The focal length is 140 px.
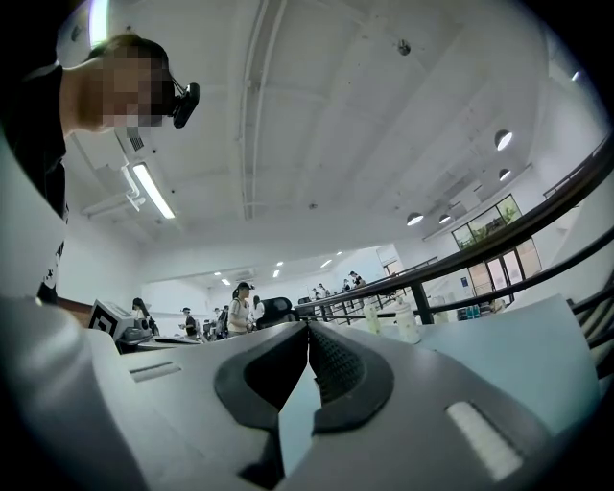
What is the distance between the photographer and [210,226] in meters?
3.157

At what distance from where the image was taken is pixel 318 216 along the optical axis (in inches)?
160.47

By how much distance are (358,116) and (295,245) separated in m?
3.076

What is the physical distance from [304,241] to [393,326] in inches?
124.50

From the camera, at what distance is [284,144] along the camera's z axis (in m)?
2.226

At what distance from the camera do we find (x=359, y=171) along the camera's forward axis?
10.629 ft

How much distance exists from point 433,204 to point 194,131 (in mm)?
6929

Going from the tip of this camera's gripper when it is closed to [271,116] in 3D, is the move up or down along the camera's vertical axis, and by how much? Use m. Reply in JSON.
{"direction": "up", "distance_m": 2.046}

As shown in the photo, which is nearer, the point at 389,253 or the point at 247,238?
the point at 247,238

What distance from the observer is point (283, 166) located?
2.654 m

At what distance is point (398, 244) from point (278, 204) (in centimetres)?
433.3

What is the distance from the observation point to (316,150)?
2.492 meters

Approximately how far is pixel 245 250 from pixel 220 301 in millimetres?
3189

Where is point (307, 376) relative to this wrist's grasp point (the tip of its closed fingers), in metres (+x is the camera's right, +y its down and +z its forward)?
(0.006, 0.500, 0.394)

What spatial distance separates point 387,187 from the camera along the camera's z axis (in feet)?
13.050

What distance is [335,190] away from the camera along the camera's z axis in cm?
369.4

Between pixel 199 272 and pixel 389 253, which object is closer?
pixel 199 272

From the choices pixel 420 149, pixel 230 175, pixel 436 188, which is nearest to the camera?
pixel 230 175

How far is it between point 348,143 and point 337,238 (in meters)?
2.416

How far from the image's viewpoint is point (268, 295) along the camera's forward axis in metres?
4.929

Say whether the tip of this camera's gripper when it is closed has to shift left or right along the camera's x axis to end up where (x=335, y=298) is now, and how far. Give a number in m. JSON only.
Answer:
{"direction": "right", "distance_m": 0.313}

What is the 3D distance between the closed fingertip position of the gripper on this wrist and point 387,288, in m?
0.943

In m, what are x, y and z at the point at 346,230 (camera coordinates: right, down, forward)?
(1.171, -0.514, 4.219)

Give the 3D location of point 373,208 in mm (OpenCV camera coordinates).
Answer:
(2279, -1357, 4649)

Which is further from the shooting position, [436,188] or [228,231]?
[436,188]

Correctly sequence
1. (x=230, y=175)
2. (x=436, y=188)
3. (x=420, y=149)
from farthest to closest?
(x=436, y=188) → (x=420, y=149) → (x=230, y=175)

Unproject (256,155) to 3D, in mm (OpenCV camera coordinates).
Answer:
(-832, -1504, 2058)
